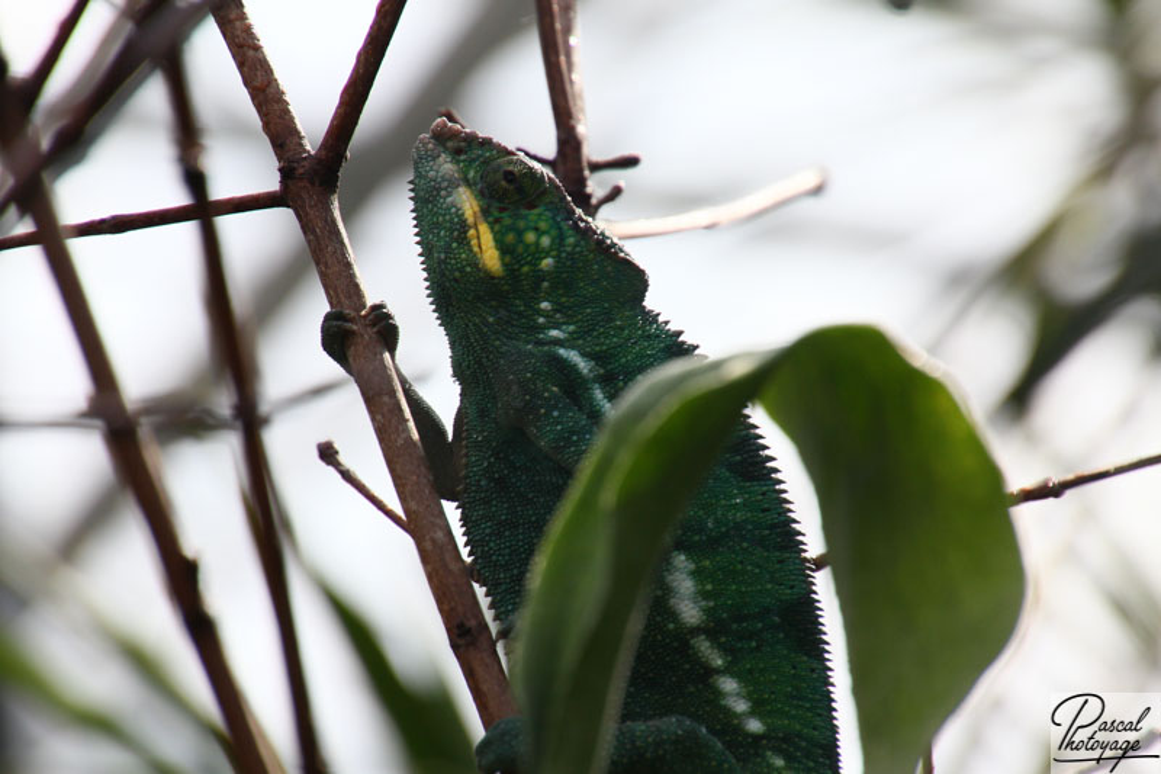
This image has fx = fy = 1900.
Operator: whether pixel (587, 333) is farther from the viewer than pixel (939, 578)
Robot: Yep
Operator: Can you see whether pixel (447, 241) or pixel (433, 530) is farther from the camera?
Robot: pixel (447, 241)
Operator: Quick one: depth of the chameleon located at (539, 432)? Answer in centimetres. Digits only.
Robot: 38.0
